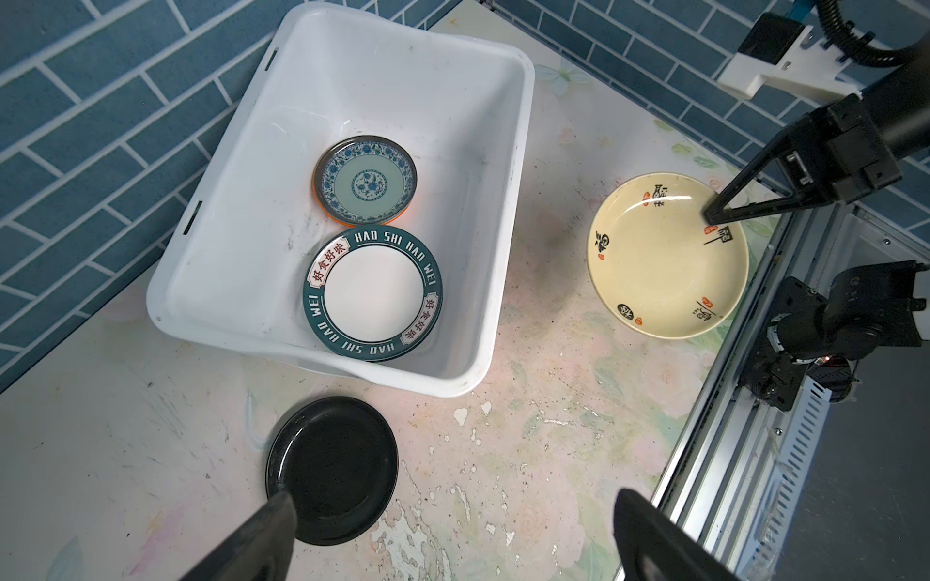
From the black plate at [334, 449] to the cream-yellow plate at [666, 265]: what is the 3D move in camera-relative left/right, up/down and forward/back? Give it in cm.

right by 35.4; up by 19.5; back by 7.1

In the photo, does the cream-yellow plate at [666, 265] lie right or left of the teal patterned plate at [366, 172]?

right

Is the teal patterned plate at [366, 172] narrow enough for a 8 centimetres grip?

no

The cream-yellow plate at [666, 265] is the target. Does the teal patterned plate at [366, 172] need to go farther from the camera or closer to it to reach it? Answer with one word.

closer

In image coordinates, must the cream-yellow plate at [666, 265] move up or down to reach the teal patterned plate at [366, 172]?

up

